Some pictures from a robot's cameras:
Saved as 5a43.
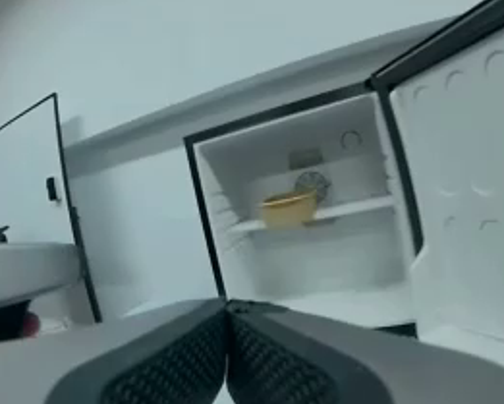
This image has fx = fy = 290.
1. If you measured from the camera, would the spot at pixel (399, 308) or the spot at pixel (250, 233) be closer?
spot at pixel (399, 308)
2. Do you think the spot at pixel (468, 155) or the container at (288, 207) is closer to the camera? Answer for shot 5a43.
spot at pixel (468, 155)
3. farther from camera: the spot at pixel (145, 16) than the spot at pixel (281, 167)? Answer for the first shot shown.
yep
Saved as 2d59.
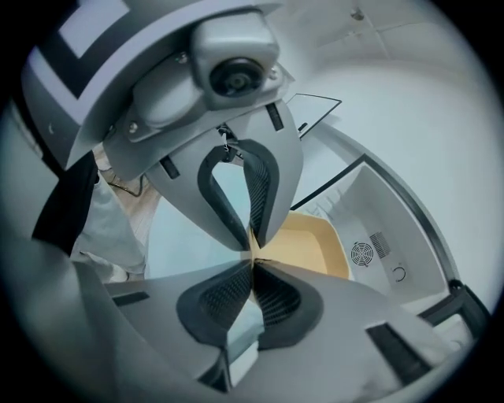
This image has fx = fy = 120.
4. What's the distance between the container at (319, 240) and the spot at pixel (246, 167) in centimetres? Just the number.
20.1
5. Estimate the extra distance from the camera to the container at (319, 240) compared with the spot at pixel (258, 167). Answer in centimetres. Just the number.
10.3
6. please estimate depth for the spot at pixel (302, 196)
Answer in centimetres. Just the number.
112.2
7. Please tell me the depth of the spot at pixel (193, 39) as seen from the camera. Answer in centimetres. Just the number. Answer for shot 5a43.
105.7
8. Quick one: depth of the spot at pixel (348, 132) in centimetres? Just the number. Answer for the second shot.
79.6
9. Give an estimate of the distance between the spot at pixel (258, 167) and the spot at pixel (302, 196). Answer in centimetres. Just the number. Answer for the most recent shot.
112.4
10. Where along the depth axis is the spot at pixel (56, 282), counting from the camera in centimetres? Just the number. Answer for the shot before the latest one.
12.4
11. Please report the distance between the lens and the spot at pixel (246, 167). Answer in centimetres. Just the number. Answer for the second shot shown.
12.0
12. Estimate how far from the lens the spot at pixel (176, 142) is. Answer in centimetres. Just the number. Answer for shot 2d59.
6.4
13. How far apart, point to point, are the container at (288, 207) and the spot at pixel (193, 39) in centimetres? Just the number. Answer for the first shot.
89.3
